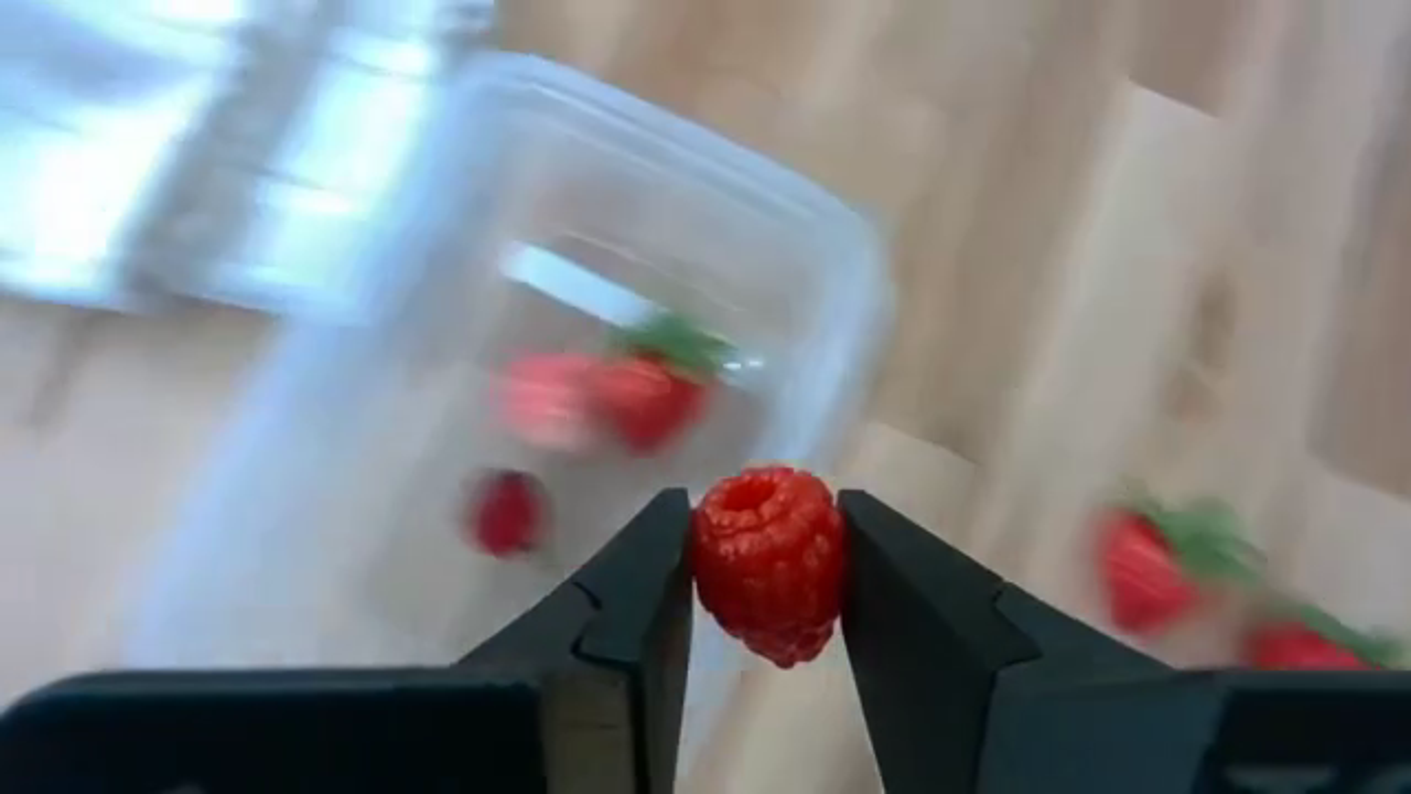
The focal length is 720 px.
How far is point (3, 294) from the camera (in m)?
0.21
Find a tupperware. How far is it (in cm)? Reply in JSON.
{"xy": [554, 312], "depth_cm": 22.1}
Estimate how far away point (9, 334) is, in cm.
21.1
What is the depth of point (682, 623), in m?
0.08
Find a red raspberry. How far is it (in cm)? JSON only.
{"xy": [770, 559], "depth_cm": 9.0}
